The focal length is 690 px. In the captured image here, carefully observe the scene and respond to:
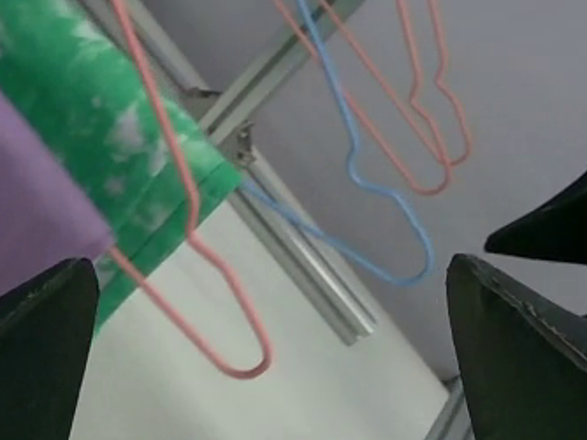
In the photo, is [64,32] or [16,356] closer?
[16,356]

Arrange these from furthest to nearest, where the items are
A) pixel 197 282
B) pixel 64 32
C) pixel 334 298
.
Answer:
1. pixel 334 298
2. pixel 197 282
3. pixel 64 32

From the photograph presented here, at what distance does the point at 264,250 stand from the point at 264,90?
7.67 inches

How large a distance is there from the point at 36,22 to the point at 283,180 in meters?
0.607

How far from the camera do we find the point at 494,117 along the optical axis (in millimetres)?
797

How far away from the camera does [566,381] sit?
0.296 feet

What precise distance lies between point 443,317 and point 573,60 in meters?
0.365

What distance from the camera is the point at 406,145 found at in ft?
2.842

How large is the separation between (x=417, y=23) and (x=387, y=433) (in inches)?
18.69

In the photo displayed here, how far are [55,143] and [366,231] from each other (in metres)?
0.584

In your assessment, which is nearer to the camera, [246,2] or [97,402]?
[97,402]

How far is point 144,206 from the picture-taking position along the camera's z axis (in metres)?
0.401

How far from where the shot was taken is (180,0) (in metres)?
0.955

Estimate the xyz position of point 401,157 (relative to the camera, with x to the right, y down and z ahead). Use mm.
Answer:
(136, -80, 876)

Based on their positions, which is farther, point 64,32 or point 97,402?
point 97,402

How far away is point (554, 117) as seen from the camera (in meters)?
0.766

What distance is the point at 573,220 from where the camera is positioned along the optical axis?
1.506ft

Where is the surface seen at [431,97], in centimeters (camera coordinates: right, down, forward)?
(16.6, -14.8, 82.8)

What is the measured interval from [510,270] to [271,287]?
0.968ft

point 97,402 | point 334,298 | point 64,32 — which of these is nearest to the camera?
point 64,32

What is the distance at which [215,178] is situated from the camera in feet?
1.267

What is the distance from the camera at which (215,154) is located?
0.393m

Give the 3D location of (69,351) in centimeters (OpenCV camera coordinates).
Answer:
(-4.3, 2.5, 13.0)
